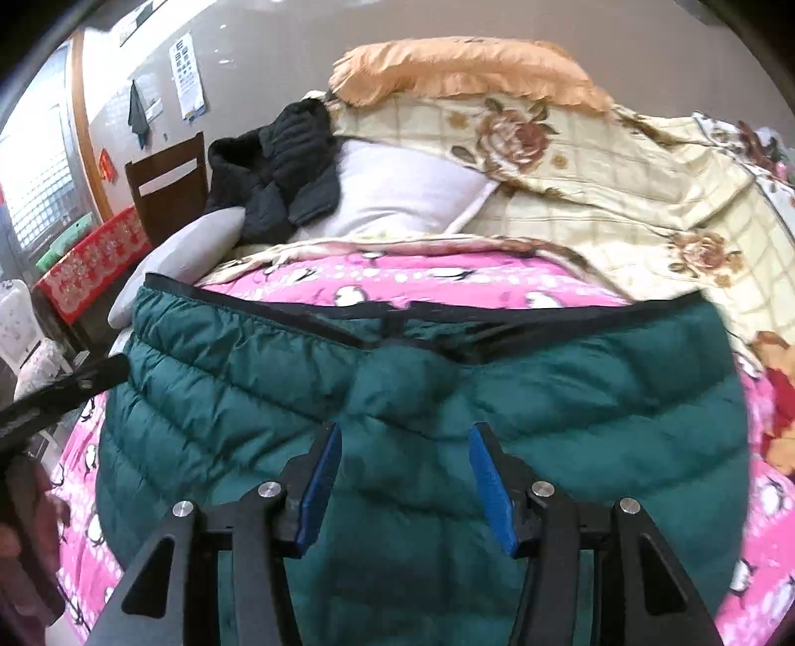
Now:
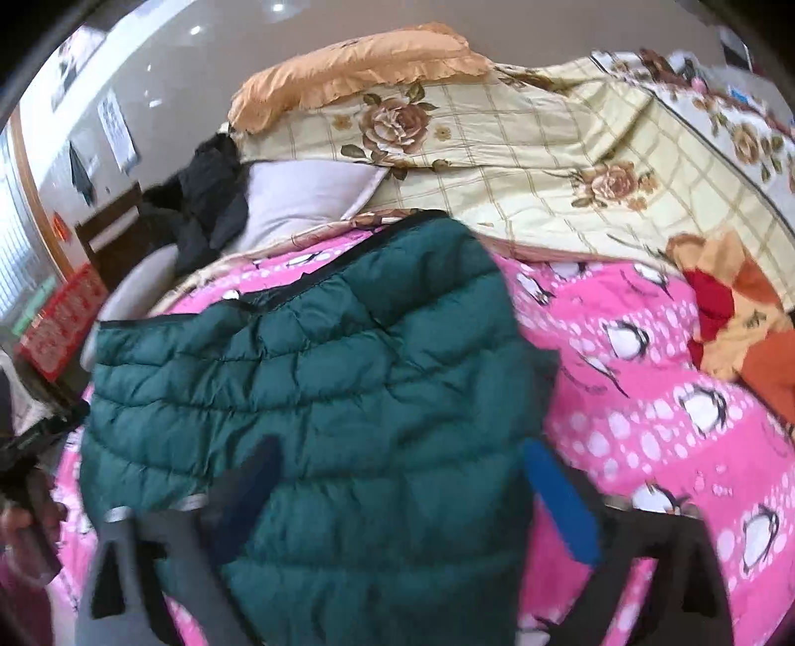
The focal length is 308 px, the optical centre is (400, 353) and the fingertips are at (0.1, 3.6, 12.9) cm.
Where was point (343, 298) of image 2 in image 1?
[614, 371]
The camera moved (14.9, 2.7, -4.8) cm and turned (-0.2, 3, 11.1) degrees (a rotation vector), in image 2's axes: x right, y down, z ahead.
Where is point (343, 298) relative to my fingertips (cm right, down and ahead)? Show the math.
Same point in image 1: (614, 371)
Lens distortion: too large to triangulate
Depth by eye: about 18.8 cm
Right of the camera = (x - centre x) * depth / focal length = (343 - 400) * 18.8 / 308 = -3.5 cm
Down from the camera = (y - centre y) * depth / focal length = (298 - 353) * 18.8 / 308 = -3.4 cm
Offset = (right, down, depth) - fingertips = (-3.5, -3.4, 18.8) - (0.1, 3.6, 12.9) = (-3.6, -7.0, 5.9) cm
Would closing now pinch that exact spot? no
